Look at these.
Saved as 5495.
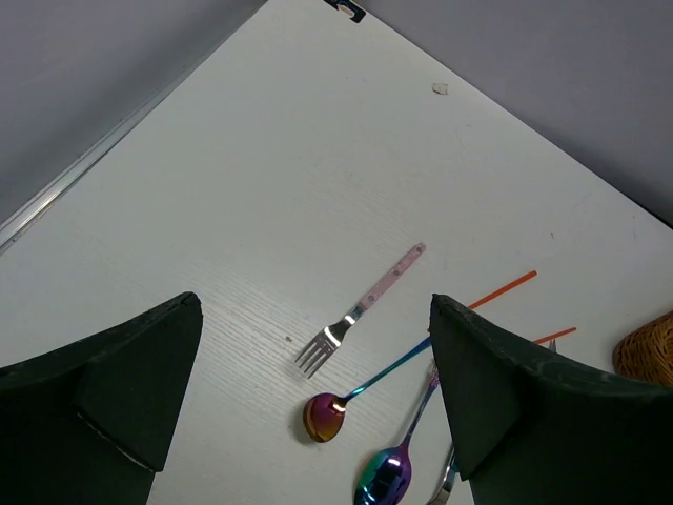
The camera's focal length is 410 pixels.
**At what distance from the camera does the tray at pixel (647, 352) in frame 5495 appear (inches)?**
19.3 inches

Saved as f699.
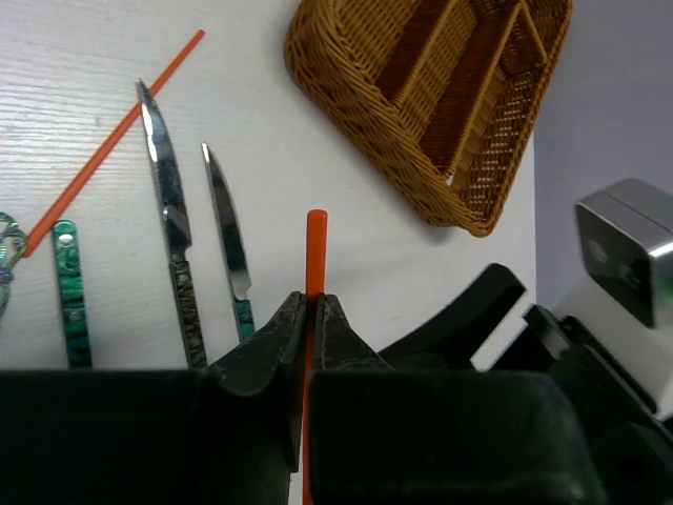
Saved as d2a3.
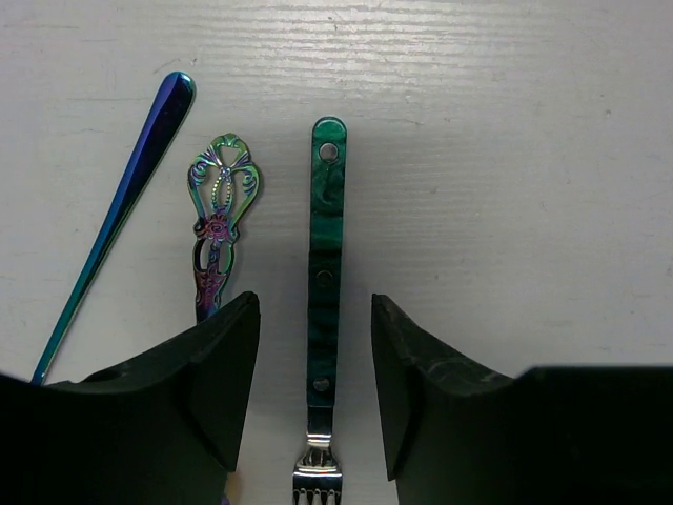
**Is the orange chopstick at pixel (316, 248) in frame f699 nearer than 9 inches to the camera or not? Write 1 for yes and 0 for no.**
1

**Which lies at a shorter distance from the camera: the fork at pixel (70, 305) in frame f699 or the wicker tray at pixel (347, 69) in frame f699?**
The fork

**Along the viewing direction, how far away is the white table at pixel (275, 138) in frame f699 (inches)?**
13.1 inches

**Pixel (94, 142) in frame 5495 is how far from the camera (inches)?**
16.5 inches

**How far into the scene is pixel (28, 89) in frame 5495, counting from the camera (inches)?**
13.2 inches

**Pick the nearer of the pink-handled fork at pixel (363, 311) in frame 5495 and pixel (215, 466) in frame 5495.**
Pixel (215, 466) in frame 5495

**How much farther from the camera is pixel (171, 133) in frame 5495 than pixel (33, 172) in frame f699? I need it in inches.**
8.3 inches

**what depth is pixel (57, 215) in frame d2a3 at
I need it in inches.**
6.2 inches

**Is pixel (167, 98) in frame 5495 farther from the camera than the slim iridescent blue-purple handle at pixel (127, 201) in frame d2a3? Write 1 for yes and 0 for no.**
1

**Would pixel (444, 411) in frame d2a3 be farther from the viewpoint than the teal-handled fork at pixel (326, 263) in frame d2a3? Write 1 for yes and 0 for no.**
0

